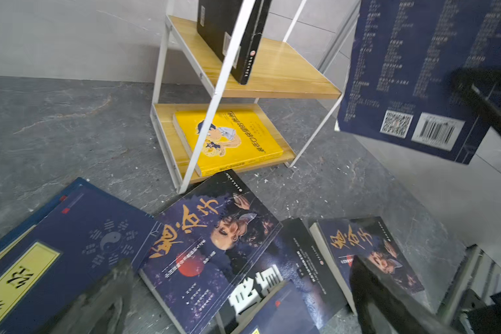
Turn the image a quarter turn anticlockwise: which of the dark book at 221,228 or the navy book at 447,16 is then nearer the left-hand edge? the navy book
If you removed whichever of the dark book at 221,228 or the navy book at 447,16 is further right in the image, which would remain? the dark book
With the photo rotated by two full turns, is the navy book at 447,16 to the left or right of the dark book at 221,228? right
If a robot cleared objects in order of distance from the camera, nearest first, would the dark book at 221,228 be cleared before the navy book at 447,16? no
